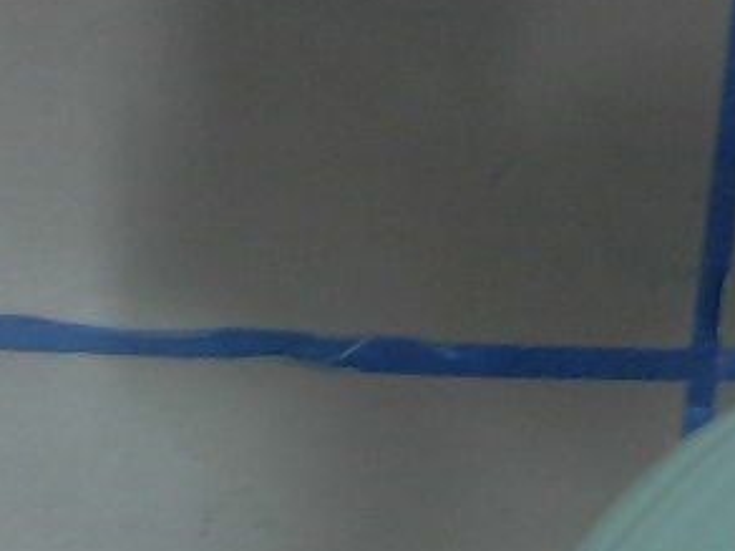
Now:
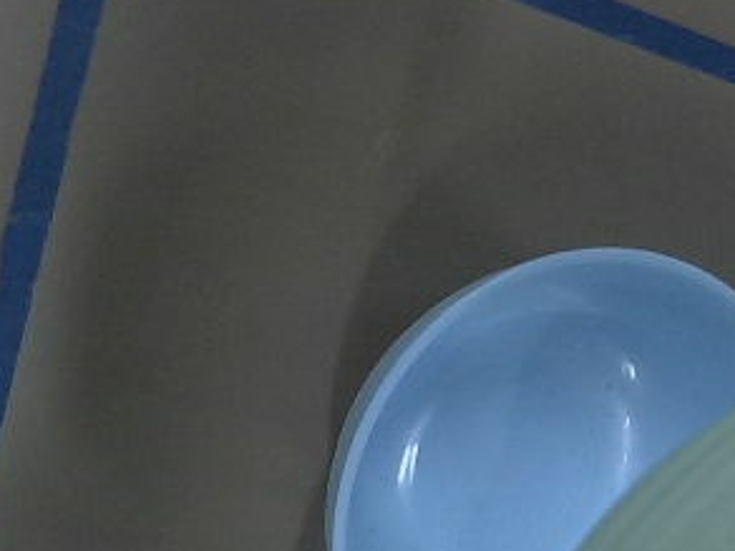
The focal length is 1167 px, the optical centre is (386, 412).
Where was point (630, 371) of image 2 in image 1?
out of view
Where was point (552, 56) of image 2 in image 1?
out of view
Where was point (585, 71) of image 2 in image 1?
out of view
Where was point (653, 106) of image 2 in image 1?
out of view
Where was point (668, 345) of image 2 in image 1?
out of view
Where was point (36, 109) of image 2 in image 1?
out of view
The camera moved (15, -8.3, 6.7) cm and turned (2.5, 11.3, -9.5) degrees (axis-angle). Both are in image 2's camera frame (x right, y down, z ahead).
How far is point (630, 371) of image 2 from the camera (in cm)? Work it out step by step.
In image 1: out of view, so can't triangulate
Depth by eye ≈ 32.2 cm
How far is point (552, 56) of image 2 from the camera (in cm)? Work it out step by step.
In image 1: out of view, so can't triangulate
Depth by eye ≈ 32.1 cm
